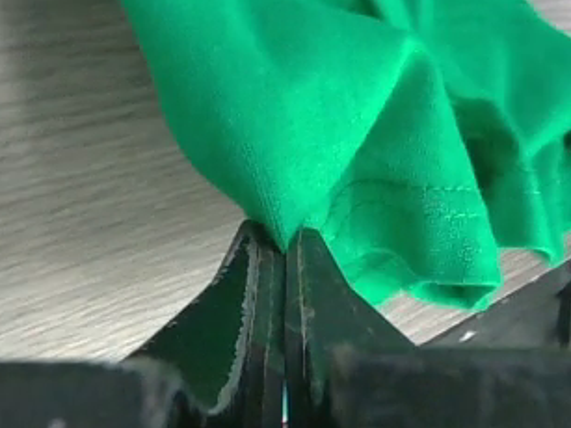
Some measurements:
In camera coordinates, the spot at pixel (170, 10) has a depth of 18 cm.
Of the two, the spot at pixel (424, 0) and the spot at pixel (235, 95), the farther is the spot at pixel (424, 0).
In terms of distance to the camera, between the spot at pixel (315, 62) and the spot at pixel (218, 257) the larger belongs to the spot at pixel (218, 257).
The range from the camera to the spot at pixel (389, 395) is 3 cm.
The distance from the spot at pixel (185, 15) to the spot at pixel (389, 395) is 16 cm.
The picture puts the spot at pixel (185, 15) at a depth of 18 cm.
